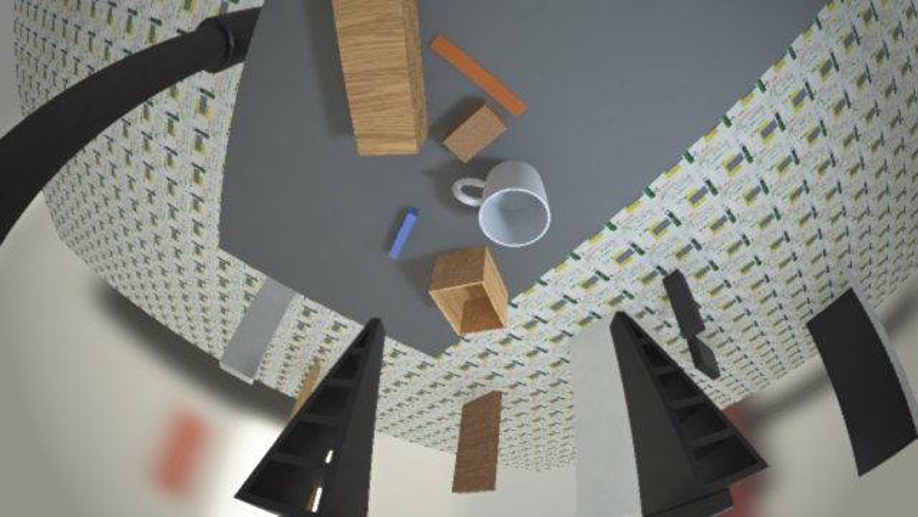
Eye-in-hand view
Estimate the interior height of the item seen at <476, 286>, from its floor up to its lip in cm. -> 7.8 centimetres.
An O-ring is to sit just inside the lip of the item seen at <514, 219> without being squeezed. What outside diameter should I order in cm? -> 8.3 centimetres.
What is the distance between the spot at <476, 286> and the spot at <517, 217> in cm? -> 18.4 centimetres.
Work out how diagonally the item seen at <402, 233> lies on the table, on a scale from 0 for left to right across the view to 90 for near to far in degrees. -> 64°.
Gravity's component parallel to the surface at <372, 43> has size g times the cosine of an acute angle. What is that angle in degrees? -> 90°.
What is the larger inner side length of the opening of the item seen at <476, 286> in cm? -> 11.7 centimetres.
